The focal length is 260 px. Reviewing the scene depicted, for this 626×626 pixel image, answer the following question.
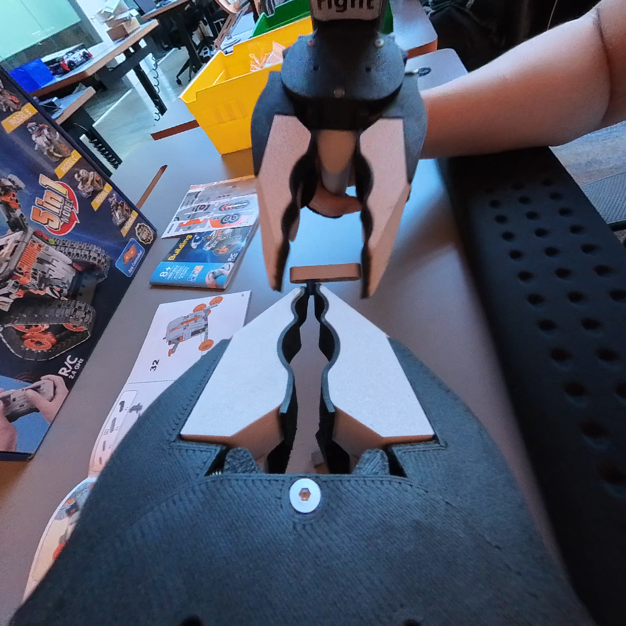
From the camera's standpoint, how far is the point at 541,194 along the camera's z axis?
235mm

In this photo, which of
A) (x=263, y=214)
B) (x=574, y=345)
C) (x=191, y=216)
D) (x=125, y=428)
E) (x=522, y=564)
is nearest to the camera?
(x=522, y=564)

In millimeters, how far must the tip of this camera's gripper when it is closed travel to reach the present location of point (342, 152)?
98

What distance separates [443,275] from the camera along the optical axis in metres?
0.24

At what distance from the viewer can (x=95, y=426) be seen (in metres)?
0.26

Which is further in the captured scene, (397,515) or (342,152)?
(342,152)

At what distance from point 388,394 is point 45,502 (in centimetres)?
33.0

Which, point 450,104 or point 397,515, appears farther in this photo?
point 450,104

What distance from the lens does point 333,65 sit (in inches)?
6.06

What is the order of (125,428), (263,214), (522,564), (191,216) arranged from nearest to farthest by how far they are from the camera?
1. (522,564)
2. (263,214)
3. (125,428)
4. (191,216)

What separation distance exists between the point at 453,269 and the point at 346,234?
0.12 m

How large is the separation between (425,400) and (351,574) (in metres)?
0.04

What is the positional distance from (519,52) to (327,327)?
1.089ft

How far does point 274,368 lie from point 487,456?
5.9 cm

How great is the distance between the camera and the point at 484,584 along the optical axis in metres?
0.04

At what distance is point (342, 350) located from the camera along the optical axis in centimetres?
9.0

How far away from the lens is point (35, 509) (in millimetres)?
228

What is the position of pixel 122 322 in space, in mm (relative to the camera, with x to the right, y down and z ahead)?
(-239, 12, 330)

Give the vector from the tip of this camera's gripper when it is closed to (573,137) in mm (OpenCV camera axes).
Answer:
(256, -158, 105)

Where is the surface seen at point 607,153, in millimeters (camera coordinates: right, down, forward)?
(1309, -710, 1165)

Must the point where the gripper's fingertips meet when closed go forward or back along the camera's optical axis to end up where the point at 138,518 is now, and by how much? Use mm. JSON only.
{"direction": "back", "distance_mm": 105}

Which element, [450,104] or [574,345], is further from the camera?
[450,104]

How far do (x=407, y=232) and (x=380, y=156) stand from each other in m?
0.15

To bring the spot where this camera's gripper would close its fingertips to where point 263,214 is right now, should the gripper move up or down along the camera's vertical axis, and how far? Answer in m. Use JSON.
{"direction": "up", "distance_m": 0.040}

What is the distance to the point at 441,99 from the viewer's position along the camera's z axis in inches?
9.57

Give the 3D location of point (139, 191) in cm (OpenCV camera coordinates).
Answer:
(-35.0, -24.5, 52.9)

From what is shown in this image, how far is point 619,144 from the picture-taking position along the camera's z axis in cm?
117.1
